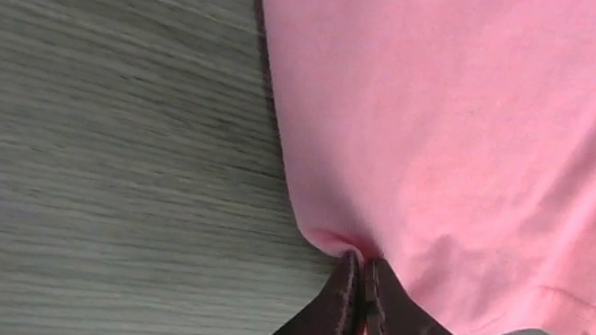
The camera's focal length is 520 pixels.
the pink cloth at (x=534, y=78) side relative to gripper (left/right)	Right
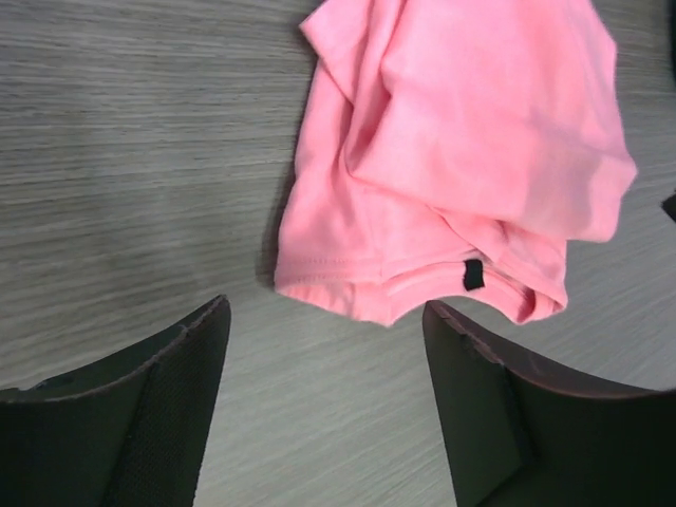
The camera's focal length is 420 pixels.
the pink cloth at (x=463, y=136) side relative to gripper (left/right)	Right
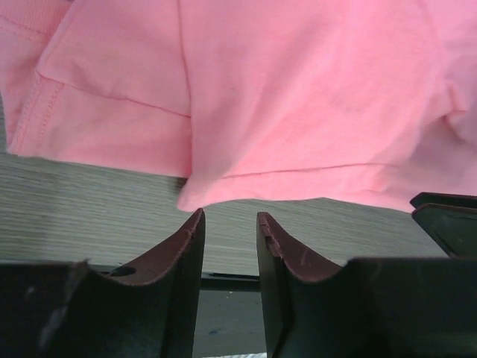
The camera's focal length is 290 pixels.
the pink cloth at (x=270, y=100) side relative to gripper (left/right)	Right
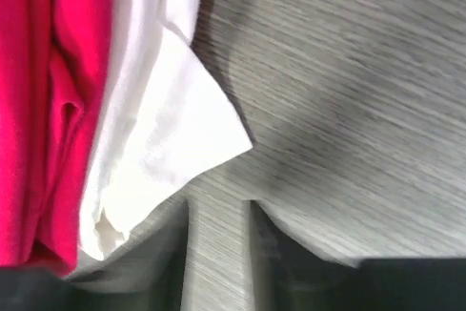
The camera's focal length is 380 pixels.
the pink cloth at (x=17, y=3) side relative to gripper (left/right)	Left
